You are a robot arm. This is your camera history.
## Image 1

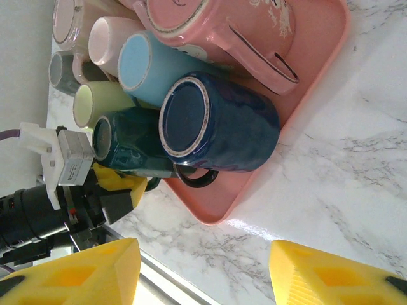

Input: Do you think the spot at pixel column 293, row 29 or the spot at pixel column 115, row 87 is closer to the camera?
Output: The spot at pixel column 293, row 29
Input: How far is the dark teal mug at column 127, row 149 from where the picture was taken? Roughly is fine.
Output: 0.24 m
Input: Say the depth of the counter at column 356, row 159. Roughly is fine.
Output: 0.21 m
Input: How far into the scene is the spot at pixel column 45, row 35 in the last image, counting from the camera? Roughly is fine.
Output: 0.69 m
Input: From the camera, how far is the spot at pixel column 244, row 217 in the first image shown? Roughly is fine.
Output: 0.28 m
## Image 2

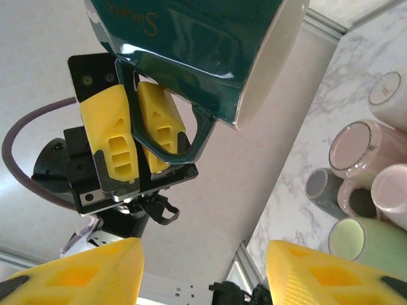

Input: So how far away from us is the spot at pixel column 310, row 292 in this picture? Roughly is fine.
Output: 0.06 m
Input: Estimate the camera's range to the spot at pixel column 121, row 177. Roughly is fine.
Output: 0.16 m
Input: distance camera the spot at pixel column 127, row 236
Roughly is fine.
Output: 0.29 m
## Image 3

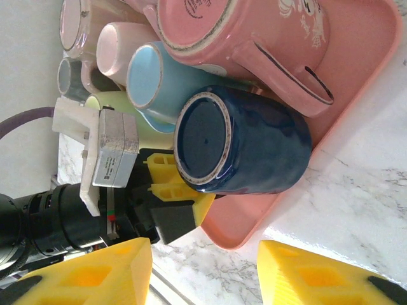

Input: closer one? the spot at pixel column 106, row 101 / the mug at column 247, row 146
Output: The mug at column 247, row 146
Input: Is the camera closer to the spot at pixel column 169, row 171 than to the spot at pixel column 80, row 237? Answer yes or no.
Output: No
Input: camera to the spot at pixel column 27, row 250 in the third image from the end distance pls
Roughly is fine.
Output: 0.43 m
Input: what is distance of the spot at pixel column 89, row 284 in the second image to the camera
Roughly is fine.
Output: 0.06 m
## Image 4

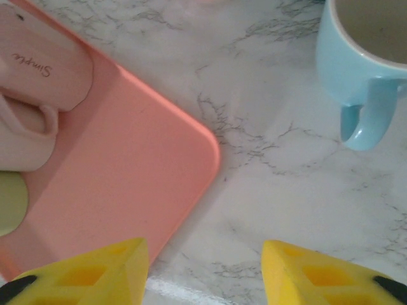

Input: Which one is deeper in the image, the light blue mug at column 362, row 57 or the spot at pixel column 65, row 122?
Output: The spot at pixel column 65, row 122
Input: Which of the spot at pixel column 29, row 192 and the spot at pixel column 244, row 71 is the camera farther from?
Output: The spot at pixel column 29, row 192
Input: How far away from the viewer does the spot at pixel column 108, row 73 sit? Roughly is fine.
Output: 0.28 m
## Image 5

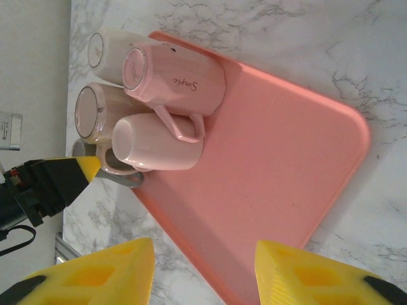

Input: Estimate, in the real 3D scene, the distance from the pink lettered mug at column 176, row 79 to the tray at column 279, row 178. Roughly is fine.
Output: 0.16 m
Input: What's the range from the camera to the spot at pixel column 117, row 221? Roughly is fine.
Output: 0.51 m
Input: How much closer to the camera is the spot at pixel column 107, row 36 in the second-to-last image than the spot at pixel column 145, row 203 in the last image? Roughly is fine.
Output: 0.14 m
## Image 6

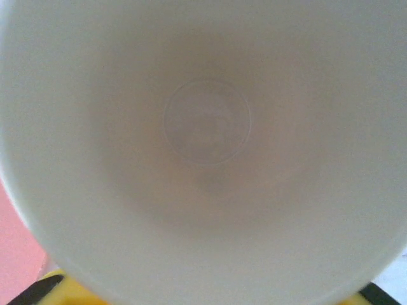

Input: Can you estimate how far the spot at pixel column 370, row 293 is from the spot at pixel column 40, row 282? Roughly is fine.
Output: 0.08 m
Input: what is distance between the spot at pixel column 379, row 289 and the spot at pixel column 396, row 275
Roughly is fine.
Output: 0.13 m
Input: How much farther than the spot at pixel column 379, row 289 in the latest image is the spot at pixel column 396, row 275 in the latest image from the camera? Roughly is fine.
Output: 0.10 m
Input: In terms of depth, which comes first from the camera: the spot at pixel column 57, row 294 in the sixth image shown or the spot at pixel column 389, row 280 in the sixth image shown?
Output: The spot at pixel column 57, row 294 in the sixth image shown
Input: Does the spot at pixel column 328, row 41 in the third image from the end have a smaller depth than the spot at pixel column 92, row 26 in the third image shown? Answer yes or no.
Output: Yes
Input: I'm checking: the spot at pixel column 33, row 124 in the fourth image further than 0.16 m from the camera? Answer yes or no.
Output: Yes
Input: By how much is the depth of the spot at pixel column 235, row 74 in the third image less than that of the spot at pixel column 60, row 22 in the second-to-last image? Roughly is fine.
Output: 0.54 m
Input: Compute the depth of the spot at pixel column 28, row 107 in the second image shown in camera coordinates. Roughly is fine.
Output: 0.69 m
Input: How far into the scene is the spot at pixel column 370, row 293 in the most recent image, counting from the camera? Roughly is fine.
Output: 0.06 m
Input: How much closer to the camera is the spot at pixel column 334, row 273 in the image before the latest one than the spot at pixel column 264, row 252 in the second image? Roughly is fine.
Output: 0.60 m
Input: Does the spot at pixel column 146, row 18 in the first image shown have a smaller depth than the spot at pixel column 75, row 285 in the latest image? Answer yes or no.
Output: No
